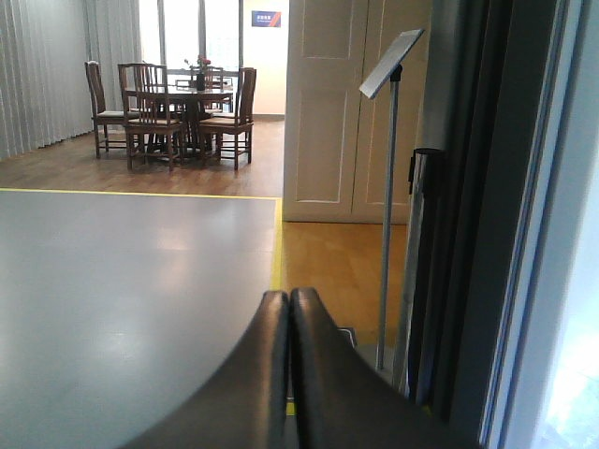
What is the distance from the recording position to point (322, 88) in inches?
106.73

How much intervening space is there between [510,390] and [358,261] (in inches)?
78.76

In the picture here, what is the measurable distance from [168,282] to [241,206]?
1.118m

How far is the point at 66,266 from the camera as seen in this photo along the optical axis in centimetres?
237.4

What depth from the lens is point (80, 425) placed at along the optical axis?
1398 millimetres

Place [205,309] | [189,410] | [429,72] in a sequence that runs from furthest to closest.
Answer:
[205,309] > [429,72] > [189,410]

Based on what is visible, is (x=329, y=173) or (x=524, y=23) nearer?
(x=524, y=23)

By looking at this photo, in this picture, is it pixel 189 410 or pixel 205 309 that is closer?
pixel 189 410

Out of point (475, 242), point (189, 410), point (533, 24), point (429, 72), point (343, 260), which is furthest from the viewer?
point (343, 260)

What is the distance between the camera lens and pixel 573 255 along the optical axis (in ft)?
1.350

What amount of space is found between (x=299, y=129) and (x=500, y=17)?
7.832 ft

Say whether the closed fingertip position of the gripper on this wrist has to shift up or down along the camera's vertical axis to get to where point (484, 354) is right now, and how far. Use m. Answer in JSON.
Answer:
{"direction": "down", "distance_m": 0.117}

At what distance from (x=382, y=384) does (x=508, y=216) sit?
0.395m

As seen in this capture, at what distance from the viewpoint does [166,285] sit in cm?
219.2

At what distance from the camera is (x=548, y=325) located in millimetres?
436

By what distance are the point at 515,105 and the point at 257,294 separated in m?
1.820

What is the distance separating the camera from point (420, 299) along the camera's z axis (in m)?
1.097

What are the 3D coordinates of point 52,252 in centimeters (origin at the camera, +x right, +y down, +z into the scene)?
(-129.3, 25.0, 253.7)

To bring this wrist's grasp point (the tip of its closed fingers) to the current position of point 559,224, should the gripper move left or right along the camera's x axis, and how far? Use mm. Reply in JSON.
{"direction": "right", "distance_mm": 234}

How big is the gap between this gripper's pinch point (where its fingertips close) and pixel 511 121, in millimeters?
364

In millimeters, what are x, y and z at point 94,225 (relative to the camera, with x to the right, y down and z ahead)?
(-1230, 124, 2910)

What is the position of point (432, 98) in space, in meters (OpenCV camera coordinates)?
(0.360, -0.274, 1.190)

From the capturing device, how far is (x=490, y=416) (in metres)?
0.481

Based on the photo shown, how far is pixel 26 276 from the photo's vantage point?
7.452 feet

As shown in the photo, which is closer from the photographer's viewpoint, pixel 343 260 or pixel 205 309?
pixel 205 309

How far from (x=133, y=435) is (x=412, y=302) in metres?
0.904

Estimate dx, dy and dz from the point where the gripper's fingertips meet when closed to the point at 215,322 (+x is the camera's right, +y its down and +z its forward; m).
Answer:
(-0.311, 0.449, 1.796)
